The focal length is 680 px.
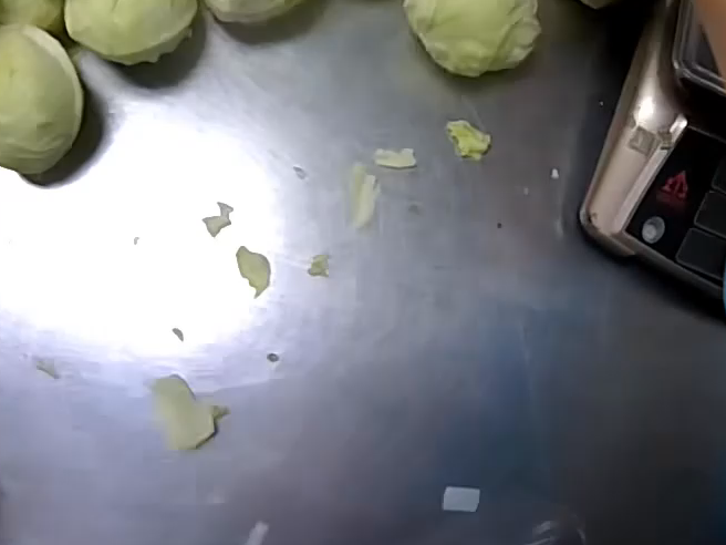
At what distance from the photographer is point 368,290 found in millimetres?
487

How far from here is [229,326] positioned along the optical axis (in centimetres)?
46.9

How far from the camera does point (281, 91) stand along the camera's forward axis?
0.49m

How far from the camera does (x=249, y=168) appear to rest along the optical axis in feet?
1.58

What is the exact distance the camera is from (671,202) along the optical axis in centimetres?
45.4

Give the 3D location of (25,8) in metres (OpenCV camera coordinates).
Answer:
(-0.235, -0.175, 0.406)

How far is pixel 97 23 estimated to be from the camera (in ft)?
1.32

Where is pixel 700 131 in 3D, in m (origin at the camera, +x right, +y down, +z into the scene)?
(0.236, -0.088, 0.427)

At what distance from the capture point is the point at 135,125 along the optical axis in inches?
18.63

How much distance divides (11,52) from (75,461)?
0.29 metres

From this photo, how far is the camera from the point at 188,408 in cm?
45.3

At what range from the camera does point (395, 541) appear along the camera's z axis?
18.12 inches

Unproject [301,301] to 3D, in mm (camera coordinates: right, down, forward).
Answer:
(-43, 21, 479)
